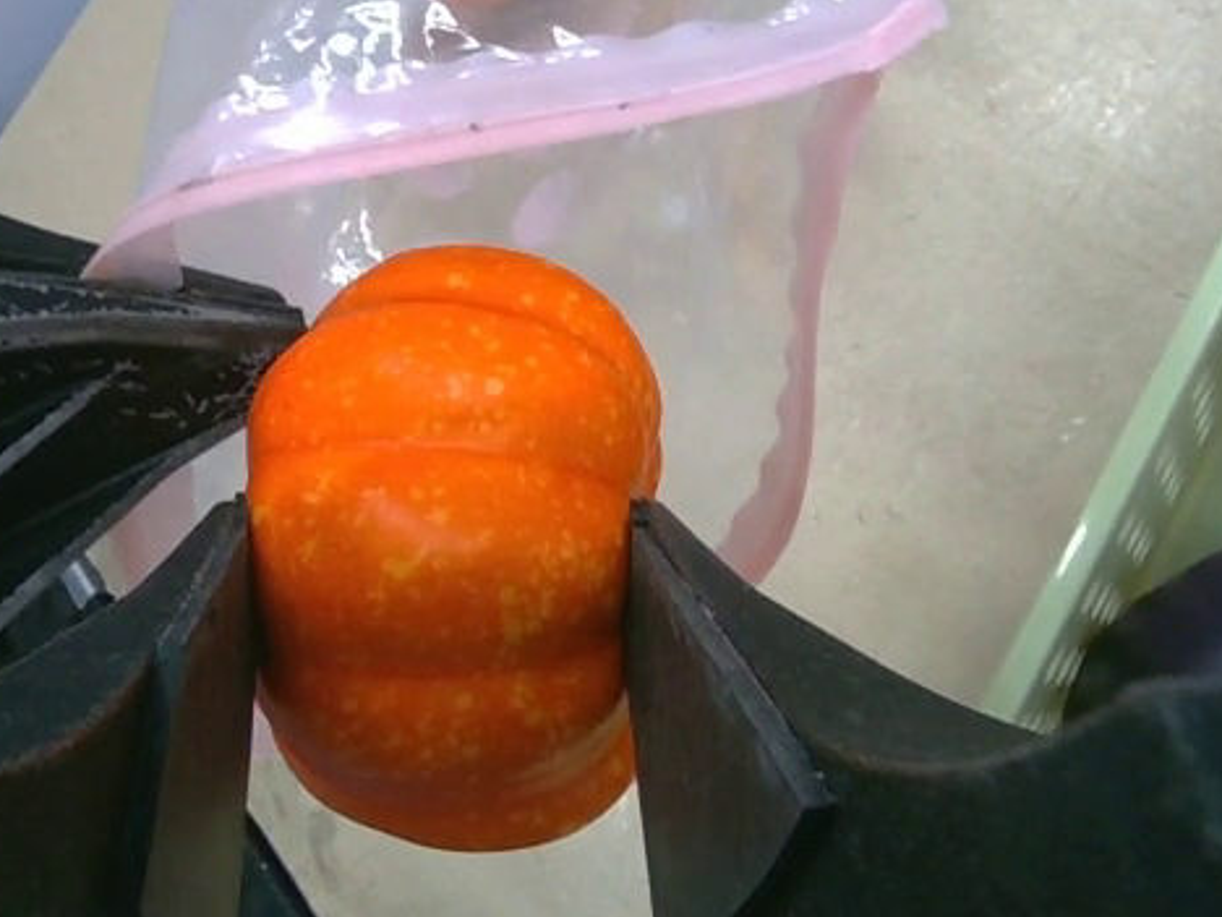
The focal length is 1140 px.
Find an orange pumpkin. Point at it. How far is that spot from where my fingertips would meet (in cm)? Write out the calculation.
Where the fingertips would meet: pixel (447, 528), depth ~ 14.8 cm
Orange pumpkin: pixel (453, 416), depth ~ 13.3 cm
Forward = object depth - fingertip depth = 13.3 - 14.8 = -1.5 cm
Right of the fingertips ~ 0.1 cm
Down from the fingertips ~ -1.6 cm
Total distance = sqrt(forward**2 + right**2 + down**2) = sqrt((-1.5)**2 + 0.1**2 + (-1.6)**2) = 2.2 cm
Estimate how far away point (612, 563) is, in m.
0.131
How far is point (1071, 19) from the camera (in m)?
0.304
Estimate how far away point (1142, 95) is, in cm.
29.0
